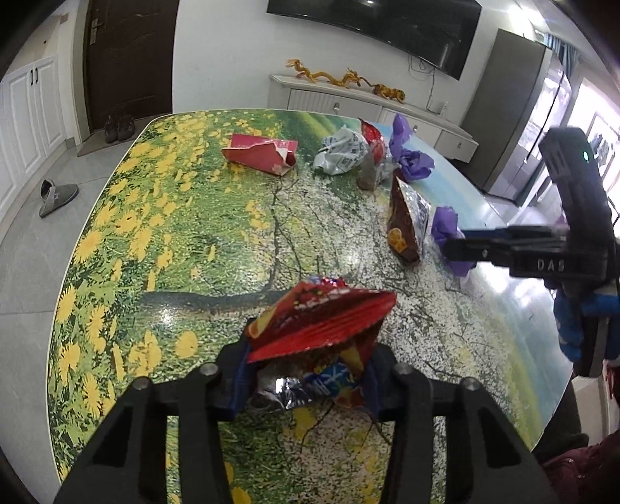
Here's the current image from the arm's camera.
camera distance difference the spot at pixel [380, 97] vs the spot at pixel [128, 404]: 117.4 cm.
camera depth of the spot at pixel [114, 234]: 14.8 cm.
the spot at pixel [344, 223] camera range: 20.4 cm.
range to the spot at pixel [461, 355]: 14.1 cm.
measured distance the spot at pixel [380, 97] to the spot at pixel [114, 234]: 163.2 cm.
the spot at pixel [253, 316]/the spot at pixel [329, 307] closer to camera: The spot at pixel [329, 307].
